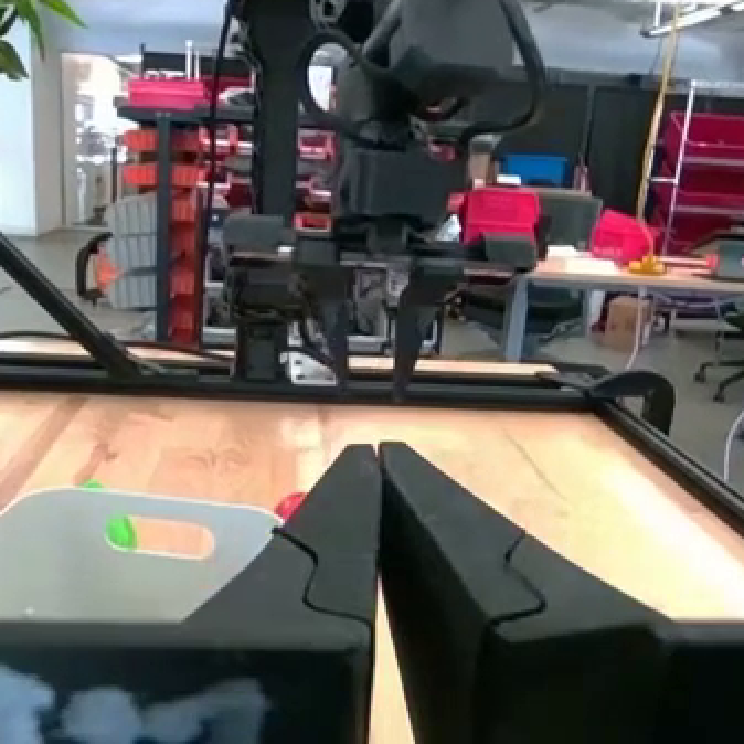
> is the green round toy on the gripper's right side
No.
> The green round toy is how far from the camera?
35.0cm.
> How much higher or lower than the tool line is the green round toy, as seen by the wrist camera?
15.1cm down.
